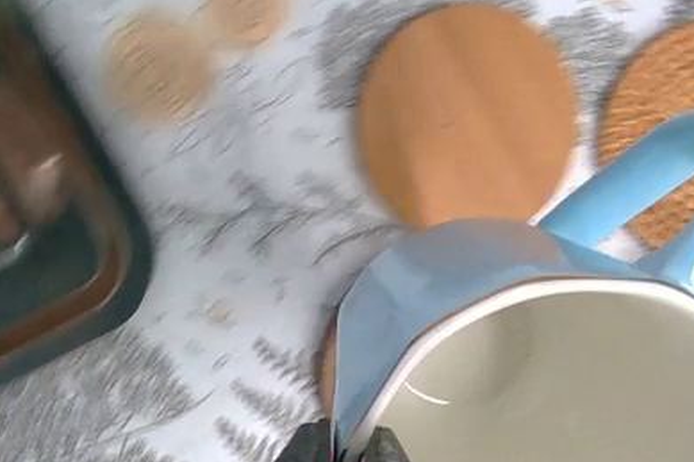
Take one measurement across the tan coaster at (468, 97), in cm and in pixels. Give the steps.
Real size ≈ 8.8 cm
Edges: (358, 119), (575, 106)
Apparent size = √((575 − 358)² + (119 − 106)²) = 217 px
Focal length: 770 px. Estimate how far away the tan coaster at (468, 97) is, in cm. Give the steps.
Depth = focal length × real size / apparent size = 770 × 8.8 / 217 = 31.2 cm
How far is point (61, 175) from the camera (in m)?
0.284
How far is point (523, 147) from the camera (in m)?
0.305
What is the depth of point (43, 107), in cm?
27.8
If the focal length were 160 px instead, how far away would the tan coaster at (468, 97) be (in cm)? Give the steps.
Depth = focal length × real size / apparent size = 160 × 8.8 / 217 = 6.5 cm
